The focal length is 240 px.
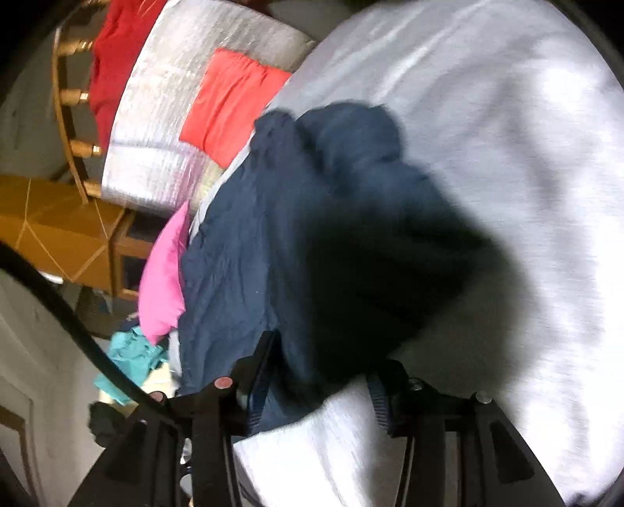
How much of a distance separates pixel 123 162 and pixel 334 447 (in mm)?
1212

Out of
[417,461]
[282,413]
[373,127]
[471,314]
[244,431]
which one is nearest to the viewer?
[417,461]

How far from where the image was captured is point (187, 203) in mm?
693

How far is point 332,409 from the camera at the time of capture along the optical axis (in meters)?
0.140

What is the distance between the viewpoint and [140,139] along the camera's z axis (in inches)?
27.08

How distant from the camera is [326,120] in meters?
0.167

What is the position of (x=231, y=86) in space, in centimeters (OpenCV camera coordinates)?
(-27.7, -61.7, 57.1)

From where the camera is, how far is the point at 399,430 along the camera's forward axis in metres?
0.063

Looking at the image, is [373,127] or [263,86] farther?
[263,86]

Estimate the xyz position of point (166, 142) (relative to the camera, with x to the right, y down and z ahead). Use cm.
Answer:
(-63.0, -55.5, 75.6)

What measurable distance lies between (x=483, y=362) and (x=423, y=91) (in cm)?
18.2

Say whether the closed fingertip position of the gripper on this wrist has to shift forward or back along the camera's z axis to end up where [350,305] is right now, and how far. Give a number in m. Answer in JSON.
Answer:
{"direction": "back", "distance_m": 0.021}

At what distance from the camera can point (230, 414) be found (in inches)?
2.67

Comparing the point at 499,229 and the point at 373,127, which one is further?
the point at 373,127

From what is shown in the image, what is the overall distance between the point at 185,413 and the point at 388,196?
129 mm

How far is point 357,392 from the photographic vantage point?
0.417ft

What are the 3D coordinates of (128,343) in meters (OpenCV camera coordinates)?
(-0.872, 0.320, 0.838)

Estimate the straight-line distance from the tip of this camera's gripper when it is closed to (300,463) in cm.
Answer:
12.1

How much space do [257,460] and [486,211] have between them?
11.92 inches

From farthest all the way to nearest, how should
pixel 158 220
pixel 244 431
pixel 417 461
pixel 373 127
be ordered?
1. pixel 158 220
2. pixel 373 127
3. pixel 244 431
4. pixel 417 461

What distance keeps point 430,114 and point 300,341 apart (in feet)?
0.537

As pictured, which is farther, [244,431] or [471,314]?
[471,314]

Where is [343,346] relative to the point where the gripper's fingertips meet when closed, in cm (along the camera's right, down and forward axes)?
(1.2, -0.3, -2.3)

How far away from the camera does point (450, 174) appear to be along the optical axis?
10.6cm

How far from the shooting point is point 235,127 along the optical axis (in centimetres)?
63.5

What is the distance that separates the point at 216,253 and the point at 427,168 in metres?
0.213

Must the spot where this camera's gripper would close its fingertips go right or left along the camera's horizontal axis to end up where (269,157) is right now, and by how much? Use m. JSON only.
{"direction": "left", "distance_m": 0.041}
